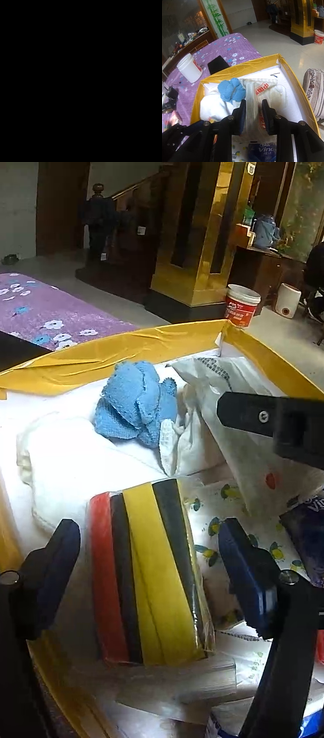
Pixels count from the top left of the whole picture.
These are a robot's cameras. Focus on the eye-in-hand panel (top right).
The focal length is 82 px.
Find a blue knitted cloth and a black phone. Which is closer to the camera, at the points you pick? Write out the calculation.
Blue knitted cloth: pixel (231, 91), depth ≈ 15.2 cm
Black phone: pixel (218, 66), depth ≈ 29.6 cm
Compare the depths: 15.2 < 29.6
Closer to the camera: blue knitted cloth
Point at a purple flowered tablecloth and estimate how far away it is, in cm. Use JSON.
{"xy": [230, 48], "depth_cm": 37.6}
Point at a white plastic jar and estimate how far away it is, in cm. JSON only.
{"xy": [190, 69], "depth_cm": 24.8}
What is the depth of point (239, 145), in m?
0.10
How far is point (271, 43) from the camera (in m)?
1.80
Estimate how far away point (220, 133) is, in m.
0.05
